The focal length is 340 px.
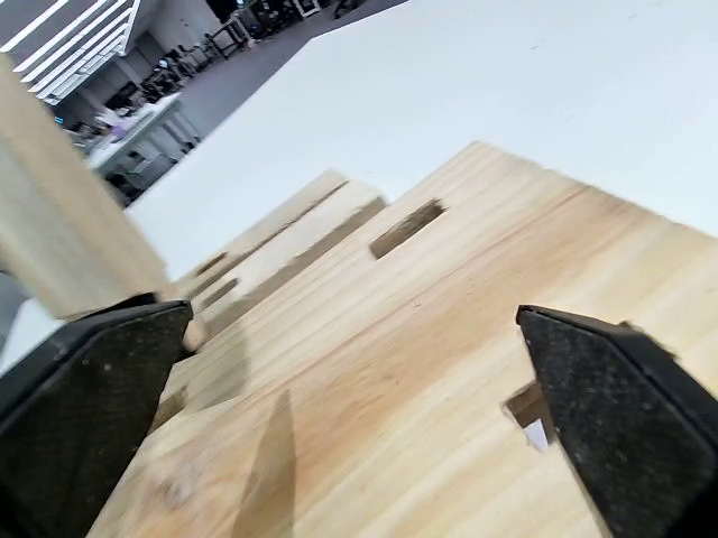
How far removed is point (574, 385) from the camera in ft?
0.230

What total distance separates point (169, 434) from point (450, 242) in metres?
0.130

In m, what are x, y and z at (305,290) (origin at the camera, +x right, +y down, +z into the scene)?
(-0.023, 0.001, 0.149)

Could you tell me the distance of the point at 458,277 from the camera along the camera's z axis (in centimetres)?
11.1

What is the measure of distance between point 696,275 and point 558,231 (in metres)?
0.034

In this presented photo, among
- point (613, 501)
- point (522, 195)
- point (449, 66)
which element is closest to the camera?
point (613, 501)

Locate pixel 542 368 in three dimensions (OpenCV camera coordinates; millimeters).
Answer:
(45, 20, 83)

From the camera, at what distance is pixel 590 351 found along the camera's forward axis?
0.217 feet

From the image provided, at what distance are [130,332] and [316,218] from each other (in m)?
0.125

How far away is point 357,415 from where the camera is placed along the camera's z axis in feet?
0.322

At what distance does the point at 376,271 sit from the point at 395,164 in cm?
11.4

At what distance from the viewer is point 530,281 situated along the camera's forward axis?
99mm

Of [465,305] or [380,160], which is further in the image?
[380,160]

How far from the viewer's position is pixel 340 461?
0.302 feet

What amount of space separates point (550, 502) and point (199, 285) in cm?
19.9

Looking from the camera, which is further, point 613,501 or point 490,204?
point 490,204

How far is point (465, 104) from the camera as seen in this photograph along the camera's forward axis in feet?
0.714

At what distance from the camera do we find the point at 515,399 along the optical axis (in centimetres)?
8.4

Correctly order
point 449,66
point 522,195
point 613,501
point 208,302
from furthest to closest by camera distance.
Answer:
point 449,66 > point 208,302 > point 522,195 > point 613,501

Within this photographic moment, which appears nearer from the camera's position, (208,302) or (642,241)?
(642,241)

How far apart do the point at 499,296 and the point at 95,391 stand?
9.9 cm

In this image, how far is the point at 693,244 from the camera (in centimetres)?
8.4

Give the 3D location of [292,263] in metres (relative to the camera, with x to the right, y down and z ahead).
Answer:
(-0.033, -0.012, 0.171)
